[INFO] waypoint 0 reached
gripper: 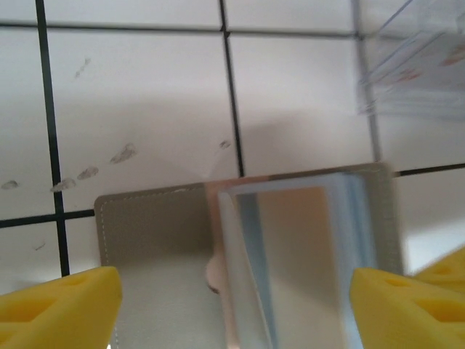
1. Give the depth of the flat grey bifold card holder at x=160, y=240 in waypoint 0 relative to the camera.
Around 15.8 cm.
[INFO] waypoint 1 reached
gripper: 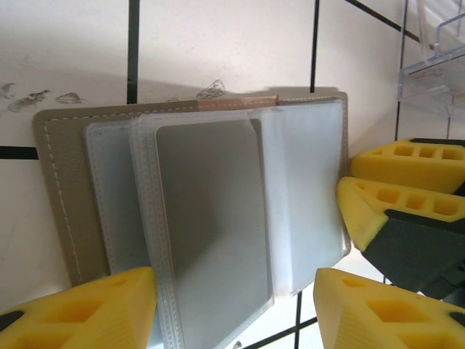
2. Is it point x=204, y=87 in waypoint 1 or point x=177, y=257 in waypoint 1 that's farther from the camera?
Point x=204, y=87 in waypoint 1 is more distant.
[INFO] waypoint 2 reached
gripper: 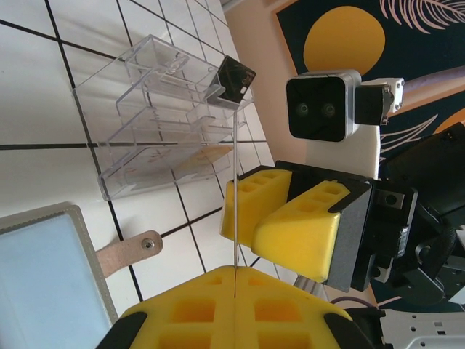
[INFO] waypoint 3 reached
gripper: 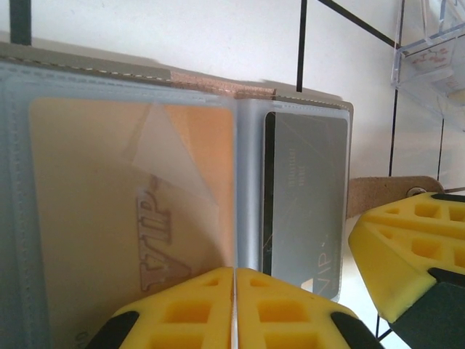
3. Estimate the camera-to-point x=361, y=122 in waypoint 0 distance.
It's 19.7 cm away.
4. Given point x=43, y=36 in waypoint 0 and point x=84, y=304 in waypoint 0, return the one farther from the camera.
Probably point x=43, y=36 in waypoint 0.
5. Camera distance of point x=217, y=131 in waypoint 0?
Close to 17.0 cm.
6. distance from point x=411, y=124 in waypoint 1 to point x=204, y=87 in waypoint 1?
Around 19.0 cm.
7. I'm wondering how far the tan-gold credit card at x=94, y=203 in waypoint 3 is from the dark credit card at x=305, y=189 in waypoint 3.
They're about 7.8 cm apart.
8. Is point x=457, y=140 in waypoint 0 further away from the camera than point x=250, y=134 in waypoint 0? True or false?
true
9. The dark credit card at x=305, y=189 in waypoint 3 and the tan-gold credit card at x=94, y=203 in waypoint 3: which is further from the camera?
The dark credit card, by depth.
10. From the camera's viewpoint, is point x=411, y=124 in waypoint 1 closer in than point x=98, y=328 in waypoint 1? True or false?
false
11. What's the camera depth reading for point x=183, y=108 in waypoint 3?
Close to 8.2 cm.
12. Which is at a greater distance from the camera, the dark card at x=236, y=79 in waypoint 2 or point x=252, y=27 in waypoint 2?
Point x=252, y=27 in waypoint 2, by depth.
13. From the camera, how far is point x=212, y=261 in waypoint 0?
Around 16.5 cm.
